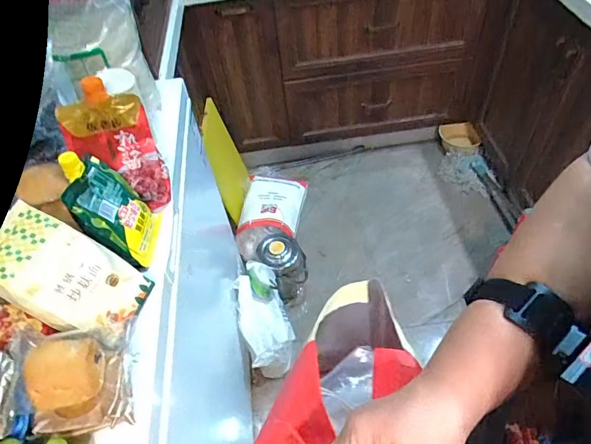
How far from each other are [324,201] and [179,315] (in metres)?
0.770

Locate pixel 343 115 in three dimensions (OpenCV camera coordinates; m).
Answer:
(0.190, -0.423, 1.683)

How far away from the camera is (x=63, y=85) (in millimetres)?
751

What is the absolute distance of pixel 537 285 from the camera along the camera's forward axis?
31.3cm

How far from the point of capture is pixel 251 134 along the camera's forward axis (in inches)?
66.58

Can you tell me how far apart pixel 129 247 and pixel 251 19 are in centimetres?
97.7

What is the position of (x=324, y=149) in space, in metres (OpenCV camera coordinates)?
(0.126, -0.312, 1.820)

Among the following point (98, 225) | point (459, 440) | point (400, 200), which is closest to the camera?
point (459, 440)

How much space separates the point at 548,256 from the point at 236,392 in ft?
3.577

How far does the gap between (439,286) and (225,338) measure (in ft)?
2.483

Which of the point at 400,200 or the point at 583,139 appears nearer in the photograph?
the point at 583,139

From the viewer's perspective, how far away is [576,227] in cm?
31.6

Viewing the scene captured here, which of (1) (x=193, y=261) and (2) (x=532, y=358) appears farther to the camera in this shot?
(1) (x=193, y=261)

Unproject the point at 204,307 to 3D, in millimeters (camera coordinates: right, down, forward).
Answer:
(-262, 246, 1218)

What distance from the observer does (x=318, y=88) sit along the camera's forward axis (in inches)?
61.42

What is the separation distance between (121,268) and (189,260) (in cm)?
66.8

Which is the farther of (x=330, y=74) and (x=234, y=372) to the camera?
(x=330, y=74)

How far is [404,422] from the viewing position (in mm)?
289

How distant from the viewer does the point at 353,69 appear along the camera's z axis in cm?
150.3

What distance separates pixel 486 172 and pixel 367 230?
0.543 meters

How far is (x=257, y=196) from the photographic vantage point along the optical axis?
154.9cm

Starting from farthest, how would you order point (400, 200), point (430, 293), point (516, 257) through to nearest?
point (400, 200)
point (430, 293)
point (516, 257)

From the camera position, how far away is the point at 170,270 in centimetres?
66.1
